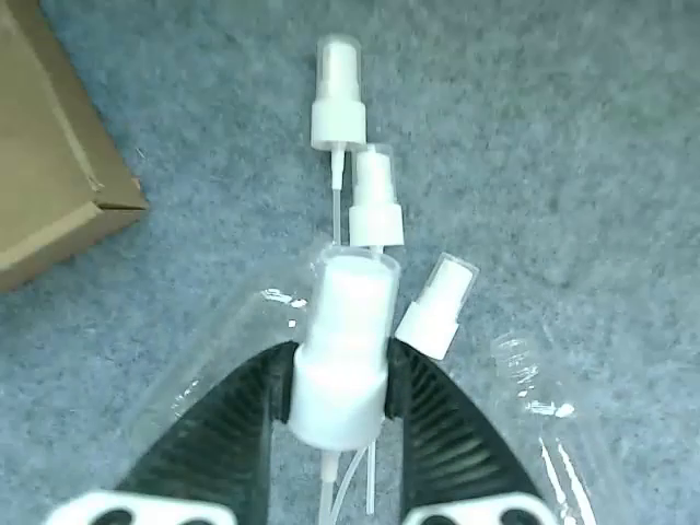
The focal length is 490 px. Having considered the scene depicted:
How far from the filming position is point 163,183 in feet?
0.723

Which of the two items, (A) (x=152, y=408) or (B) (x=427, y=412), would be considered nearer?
(B) (x=427, y=412)

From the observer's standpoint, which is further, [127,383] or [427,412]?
[127,383]

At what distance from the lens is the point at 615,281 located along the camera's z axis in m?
0.216

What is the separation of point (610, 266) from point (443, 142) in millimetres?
91

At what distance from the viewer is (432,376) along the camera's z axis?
111mm

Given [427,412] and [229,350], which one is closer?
[427,412]

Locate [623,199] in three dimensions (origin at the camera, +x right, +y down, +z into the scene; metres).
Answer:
(0.112, -0.027, 0.213)

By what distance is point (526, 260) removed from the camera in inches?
8.53

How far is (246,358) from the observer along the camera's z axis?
0.225 metres

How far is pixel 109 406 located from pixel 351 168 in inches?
6.16

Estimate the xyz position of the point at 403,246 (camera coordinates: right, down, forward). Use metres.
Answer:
(0.018, -0.007, 0.218)

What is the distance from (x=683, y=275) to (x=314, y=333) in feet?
0.596

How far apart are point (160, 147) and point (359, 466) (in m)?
0.170

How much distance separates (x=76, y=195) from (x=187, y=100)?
0.065 m

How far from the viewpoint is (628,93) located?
0.684ft

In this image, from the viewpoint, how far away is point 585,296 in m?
0.217

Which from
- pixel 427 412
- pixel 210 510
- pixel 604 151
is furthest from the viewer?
pixel 604 151

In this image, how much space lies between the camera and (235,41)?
0.213 m

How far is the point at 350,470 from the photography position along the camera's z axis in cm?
22.6

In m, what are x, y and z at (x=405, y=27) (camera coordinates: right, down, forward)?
(0.018, -0.100, 0.210)

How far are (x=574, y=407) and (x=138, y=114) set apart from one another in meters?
0.233

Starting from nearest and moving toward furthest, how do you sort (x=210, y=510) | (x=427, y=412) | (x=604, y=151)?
(x=210, y=510), (x=427, y=412), (x=604, y=151)
